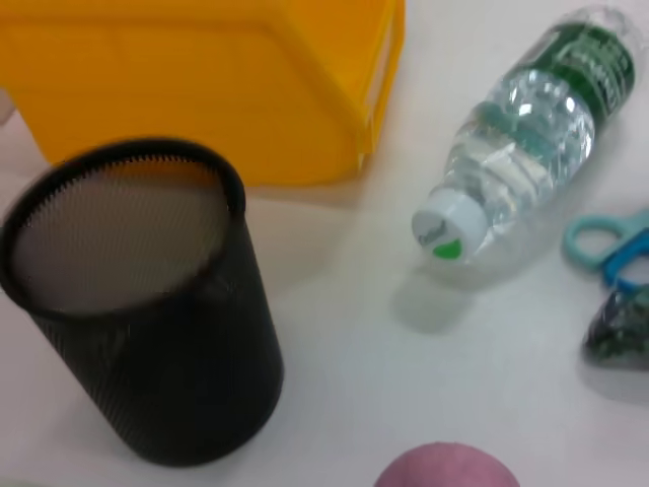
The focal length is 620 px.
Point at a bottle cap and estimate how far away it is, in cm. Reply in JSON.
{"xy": [449, 223], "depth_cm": 27.1}
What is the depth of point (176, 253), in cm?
22.2
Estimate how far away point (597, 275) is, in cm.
29.5
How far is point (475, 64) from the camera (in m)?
0.423
